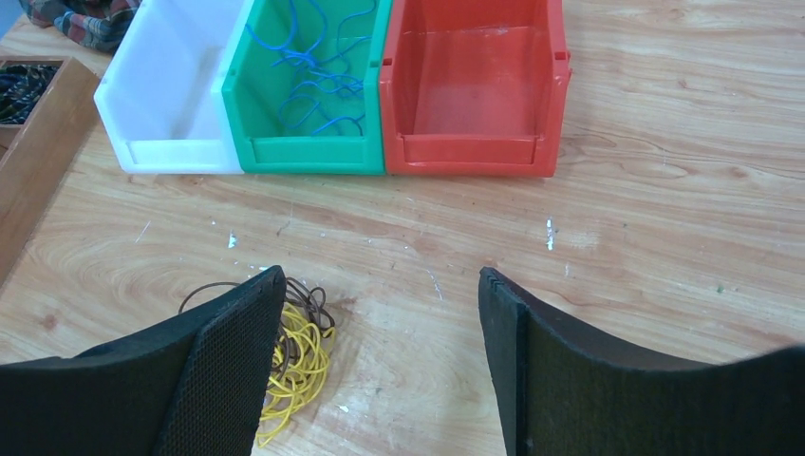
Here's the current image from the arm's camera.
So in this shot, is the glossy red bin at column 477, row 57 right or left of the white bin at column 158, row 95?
Right.

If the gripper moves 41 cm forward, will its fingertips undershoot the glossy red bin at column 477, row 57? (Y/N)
N.

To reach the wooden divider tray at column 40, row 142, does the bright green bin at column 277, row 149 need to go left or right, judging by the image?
Left.

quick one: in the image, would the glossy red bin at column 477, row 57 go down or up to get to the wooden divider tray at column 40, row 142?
Down.

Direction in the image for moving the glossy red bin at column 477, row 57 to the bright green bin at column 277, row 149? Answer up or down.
Down.

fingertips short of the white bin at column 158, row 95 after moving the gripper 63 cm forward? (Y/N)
N.

